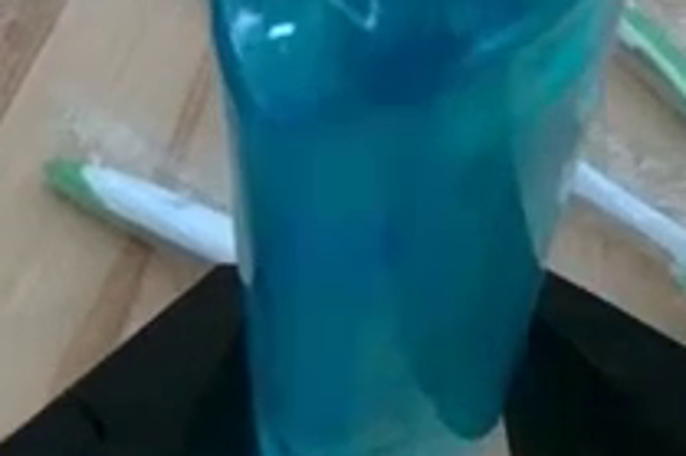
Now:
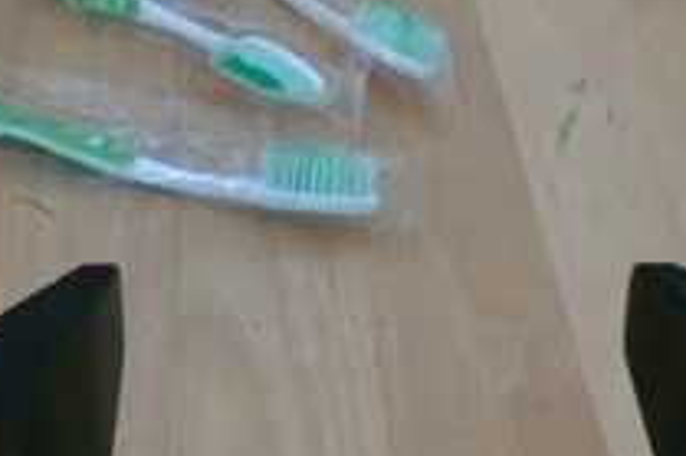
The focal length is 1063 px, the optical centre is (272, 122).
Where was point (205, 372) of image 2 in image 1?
out of view
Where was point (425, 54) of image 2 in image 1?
out of view
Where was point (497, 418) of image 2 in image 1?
out of view
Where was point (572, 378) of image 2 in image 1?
out of view
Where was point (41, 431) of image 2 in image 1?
on the gripper
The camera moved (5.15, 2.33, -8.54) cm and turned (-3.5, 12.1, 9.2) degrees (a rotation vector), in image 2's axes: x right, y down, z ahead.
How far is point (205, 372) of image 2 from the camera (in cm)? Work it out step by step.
Match in image 1: out of view, so can't triangulate
Estimated depth ≈ 24.1 cm
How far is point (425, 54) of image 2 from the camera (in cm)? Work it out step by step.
Match in image 1: out of view, so can't triangulate
Estimated depth ≈ 29.8 cm
